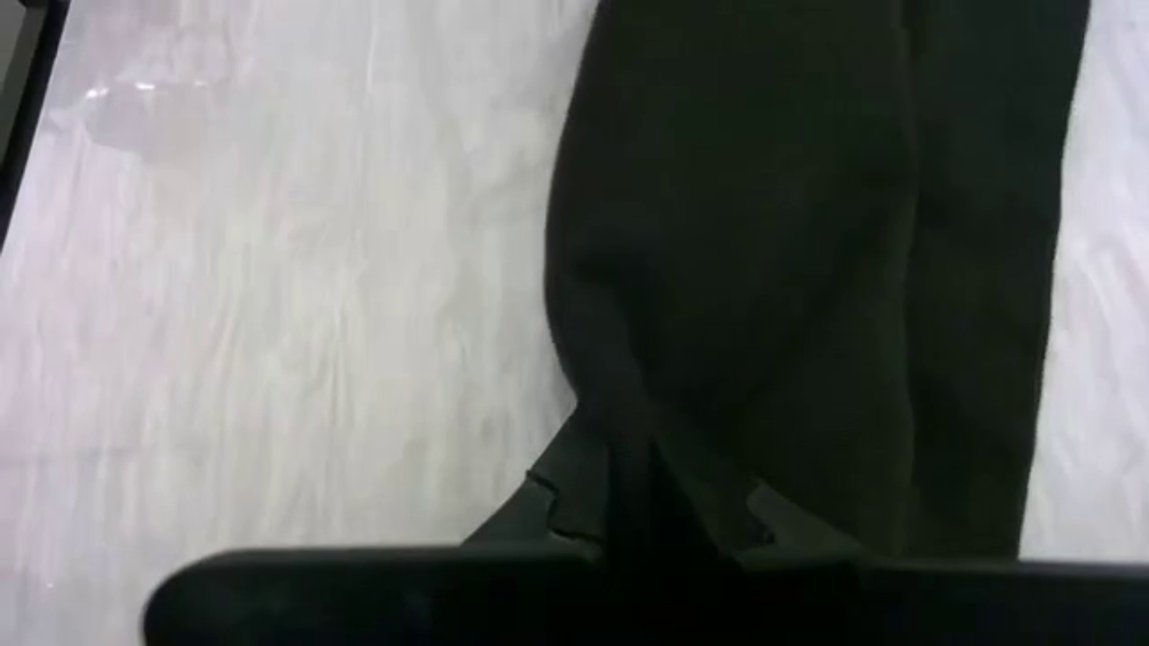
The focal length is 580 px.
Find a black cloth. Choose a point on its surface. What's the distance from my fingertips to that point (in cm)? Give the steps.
Where the fingertips would meet: at (629, 425), depth ~ 10.9 cm
Black cloth: at (808, 187), depth ~ 14.3 cm
Ahead = object depth - fingertip depth = 14.3 - 10.9 = 3.4 cm
Right of the fingertips ~ 4.8 cm
Down from the fingertips ~ -5.3 cm
Total distance = sqrt(ahead**2 + right**2 + down**2) = sqrt(3.4**2 + 4.8**2 + (-5.3)**2) = 7.9 cm
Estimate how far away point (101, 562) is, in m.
0.114
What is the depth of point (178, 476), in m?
0.119
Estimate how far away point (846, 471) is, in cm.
12.5
